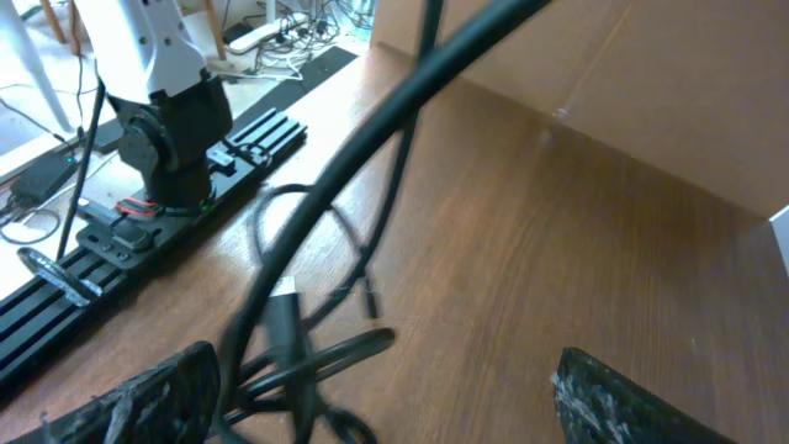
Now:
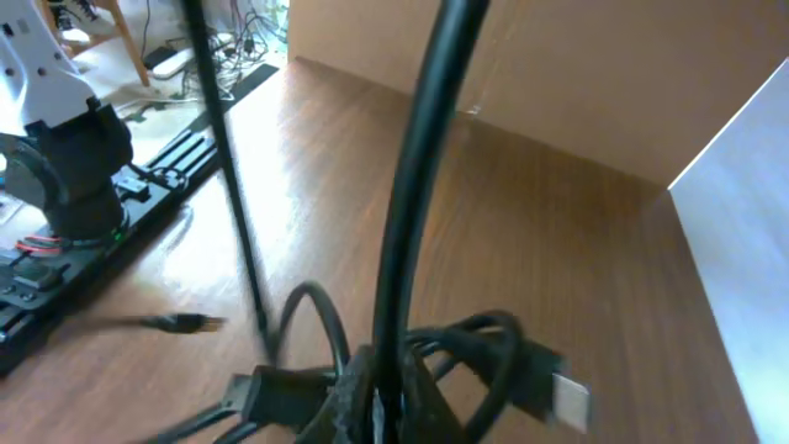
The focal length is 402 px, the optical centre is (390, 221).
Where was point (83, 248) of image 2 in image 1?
[173, 215]
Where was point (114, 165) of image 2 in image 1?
[212, 137]
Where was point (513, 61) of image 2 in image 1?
[611, 63]
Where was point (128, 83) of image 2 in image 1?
[207, 55]
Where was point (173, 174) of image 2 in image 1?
[257, 151]
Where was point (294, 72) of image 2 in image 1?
[375, 58]
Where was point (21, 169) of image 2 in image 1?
[139, 136]
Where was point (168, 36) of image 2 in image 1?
[246, 12]
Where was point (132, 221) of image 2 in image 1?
[218, 193]
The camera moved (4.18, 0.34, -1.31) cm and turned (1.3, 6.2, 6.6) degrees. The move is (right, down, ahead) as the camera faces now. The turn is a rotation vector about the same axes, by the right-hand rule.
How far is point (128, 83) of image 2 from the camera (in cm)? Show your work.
In image 1: (207, 55)
Lens distortion: small
Without the rotation = (207, 55) rotated by (-1.3, -6.2, -6.6) degrees = (135, 82)
Parallax in x = 135 - 128 = 7 px, too small to triangulate
Depth by eye: about 195.0 cm
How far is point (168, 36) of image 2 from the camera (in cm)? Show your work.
In image 1: (246, 12)
Lens distortion: small
Without the rotation = (246, 12) rotated by (-1.3, -6.2, -6.6) degrees = (173, 35)
Parallax in x = 173 - 168 = 5 px, too small to triangulate
Depth by eye: about 230.0 cm
